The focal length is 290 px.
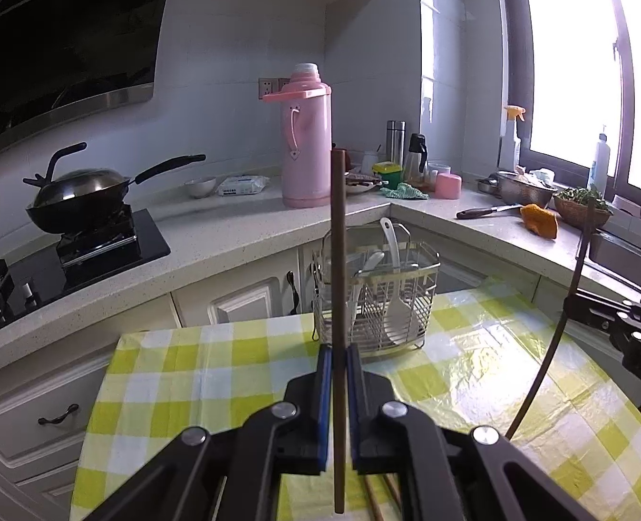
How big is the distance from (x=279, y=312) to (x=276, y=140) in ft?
2.50

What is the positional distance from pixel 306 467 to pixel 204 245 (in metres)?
0.54

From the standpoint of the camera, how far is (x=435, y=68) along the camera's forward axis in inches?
32.17

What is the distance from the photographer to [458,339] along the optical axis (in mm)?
423

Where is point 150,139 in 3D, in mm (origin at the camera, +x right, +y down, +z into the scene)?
(-587, -423, 822)

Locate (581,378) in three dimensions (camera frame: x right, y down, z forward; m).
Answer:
(0.416, 0.181, 0.300)

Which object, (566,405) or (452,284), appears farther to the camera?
(452,284)

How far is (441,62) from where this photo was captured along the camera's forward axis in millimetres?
826

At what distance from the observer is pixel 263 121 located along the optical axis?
1.06 metres

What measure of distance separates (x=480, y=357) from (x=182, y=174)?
104.1 cm

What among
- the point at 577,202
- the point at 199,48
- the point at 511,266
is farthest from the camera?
the point at 199,48

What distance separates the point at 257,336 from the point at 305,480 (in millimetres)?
249

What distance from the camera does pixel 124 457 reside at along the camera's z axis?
235mm

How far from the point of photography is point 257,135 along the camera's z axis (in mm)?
1072

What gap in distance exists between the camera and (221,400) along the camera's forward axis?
1.093 feet

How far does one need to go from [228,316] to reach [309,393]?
0.55 m

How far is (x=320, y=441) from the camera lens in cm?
6.9

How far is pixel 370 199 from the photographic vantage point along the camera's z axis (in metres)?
0.79

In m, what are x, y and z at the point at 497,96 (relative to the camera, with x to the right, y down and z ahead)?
(0.684, -0.672, 0.875)

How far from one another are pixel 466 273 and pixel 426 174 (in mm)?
360

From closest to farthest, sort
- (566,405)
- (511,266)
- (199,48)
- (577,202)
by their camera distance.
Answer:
(566,405) → (511,266) → (577,202) → (199,48)

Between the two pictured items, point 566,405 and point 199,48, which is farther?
point 199,48

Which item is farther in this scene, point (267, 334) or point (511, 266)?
point (511, 266)
